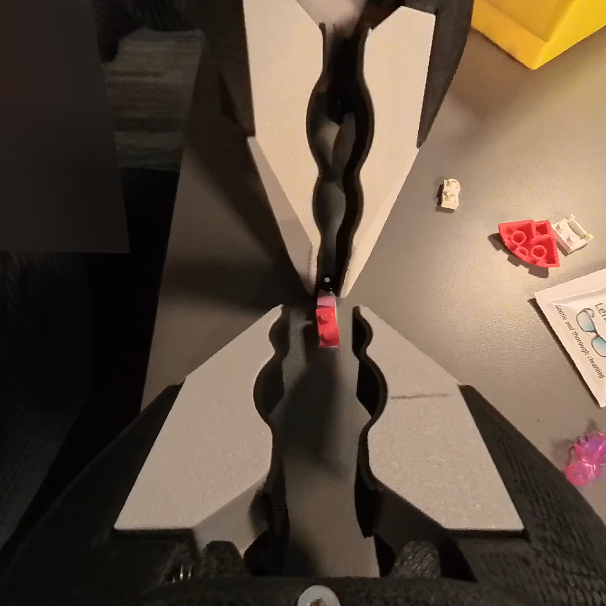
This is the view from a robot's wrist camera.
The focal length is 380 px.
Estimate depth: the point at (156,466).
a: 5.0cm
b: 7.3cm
b

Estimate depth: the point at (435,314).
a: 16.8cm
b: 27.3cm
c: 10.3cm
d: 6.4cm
a

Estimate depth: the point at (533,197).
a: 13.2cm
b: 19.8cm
b

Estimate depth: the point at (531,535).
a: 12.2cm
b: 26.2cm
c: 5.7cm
c

